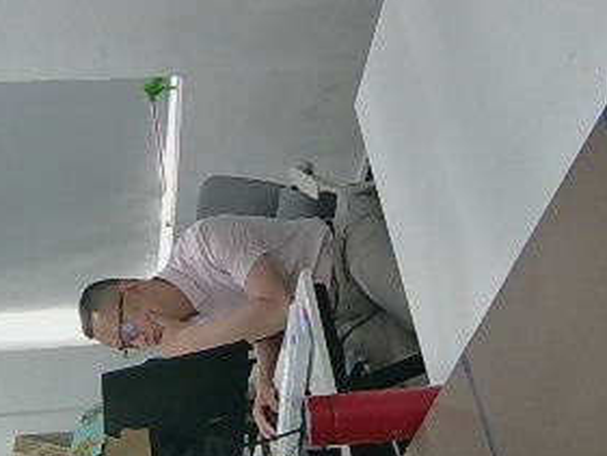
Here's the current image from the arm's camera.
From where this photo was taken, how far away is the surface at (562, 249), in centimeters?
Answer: 86cm.
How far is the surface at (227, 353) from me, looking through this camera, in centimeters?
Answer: 220cm.
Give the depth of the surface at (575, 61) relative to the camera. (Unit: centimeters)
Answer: 102cm.
